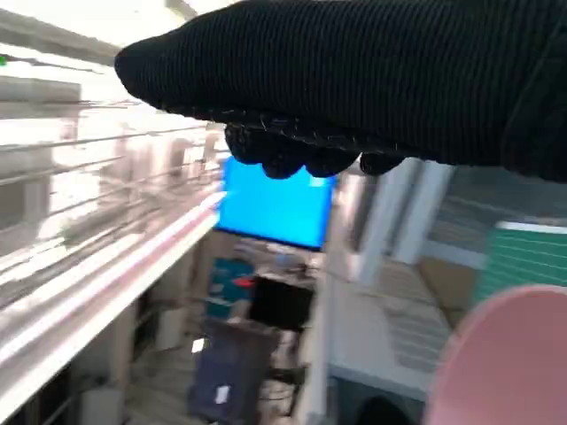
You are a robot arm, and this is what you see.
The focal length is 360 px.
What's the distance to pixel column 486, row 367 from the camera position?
about 22.4 centimetres
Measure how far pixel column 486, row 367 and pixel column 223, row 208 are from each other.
about 65.7 centimetres
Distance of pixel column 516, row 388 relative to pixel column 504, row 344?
about 2.8 centimetres
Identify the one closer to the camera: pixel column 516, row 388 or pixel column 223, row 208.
pixel column 516, row 388
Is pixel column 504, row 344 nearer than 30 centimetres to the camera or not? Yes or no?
yes
